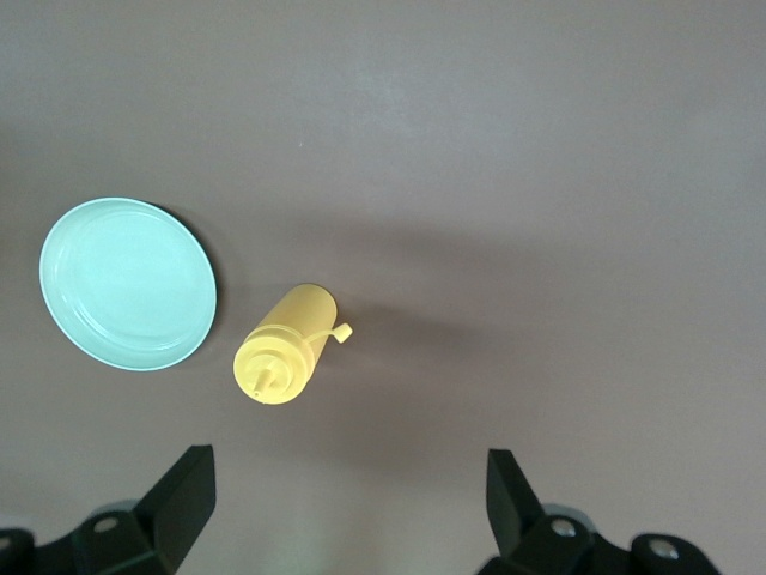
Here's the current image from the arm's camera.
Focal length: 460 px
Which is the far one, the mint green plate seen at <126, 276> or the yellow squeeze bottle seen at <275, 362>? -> the mint green plate
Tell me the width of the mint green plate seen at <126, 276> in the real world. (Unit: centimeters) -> 19.9 cm
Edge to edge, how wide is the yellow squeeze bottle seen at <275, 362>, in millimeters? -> 60 mm
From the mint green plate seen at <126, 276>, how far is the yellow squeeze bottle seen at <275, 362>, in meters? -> 0.273 m
